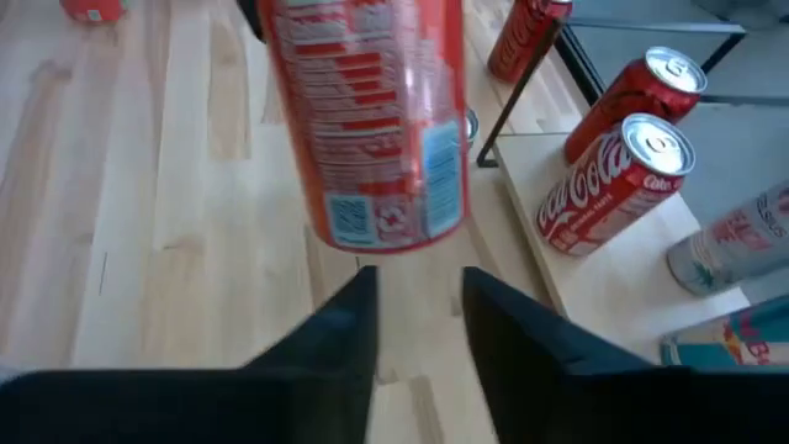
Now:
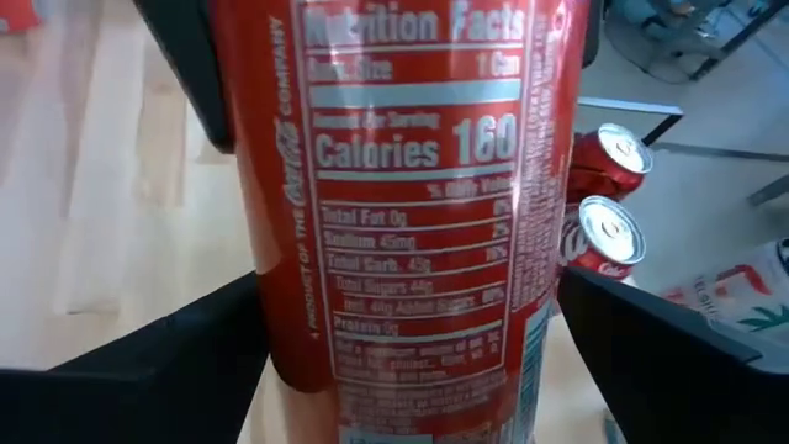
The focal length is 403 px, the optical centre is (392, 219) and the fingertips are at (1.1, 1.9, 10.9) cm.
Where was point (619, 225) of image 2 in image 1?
[666, 140]
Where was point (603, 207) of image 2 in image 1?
[649, 125]
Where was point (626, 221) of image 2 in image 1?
[675, 137]
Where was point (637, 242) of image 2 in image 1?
[687, 156]
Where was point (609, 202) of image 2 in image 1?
[655, 120]
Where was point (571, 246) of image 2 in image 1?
[614, 160]
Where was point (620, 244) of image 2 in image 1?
[667, 158]
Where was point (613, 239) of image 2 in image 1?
[659, 153]
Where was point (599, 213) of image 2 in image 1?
[644, 130]
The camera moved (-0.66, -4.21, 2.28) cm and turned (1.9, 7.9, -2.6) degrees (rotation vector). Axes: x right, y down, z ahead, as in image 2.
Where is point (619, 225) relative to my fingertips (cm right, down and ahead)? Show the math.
In image 1: (666, 140)
Lens distortion: small
Without the rotation = (666, 140) rotated by (-1.9, -7.9, 2.6) degrees = (593, 170)
Shift in y = 170 − 225 = -55 px
Pixels from centre = 170 − 219 = -49 px
Depth = (focal length × move down − pixels from centre × move ahead) ÷ shift = (403 × (-4.21) − (-49) × 2.28) ÷ (-55) = (-1696.63 − (-111.72)) ÷ (-55) = -1584.91 ÷ (-55) = 28.8 cm
Right of the camera ≈ 16.4 cm
Down from the camera ≈ 0.4 cm
From the fingertips = (right, down, depth) − fingertips = (16.4, 0.4, 28.8) − (1.1, 1.9, 10.9) = (15.3, -1.5, 17.9) cm
Would closing now pinch that exact spot? no
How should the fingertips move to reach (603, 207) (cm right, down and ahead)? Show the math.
In image 1: (649, 125)
Lens distortion: small
Without the rotation = (649, 125) rotated by (-1.9, -7.9, 2.6) degrees = (579, 155)
Shift in y = 155 − 207 = -52 px
Pixels from centre = 155 − 219 = -64 px
Depth = (focal length × move down − pixels from centre × move ahead) ÷ shift = (403 × (-4.21) − (-64) × 2.28) ÷ (-52) = (-1696.63 − (-145.92)) ÷ (-52) = -1550.71 ÷ (-52) = 29.8 cm
Right of the camera ≈ 15.8 cm
Down from the camera ≈ -0.9 cm
From the fingertips = (right, down, depth) − fingertips = (15.8, -0.9, 29.8) − (1.1, 1.9, 10.9) = (14.7, -2.8, 18.9) cm
Would closing now pinch that exact spot? no
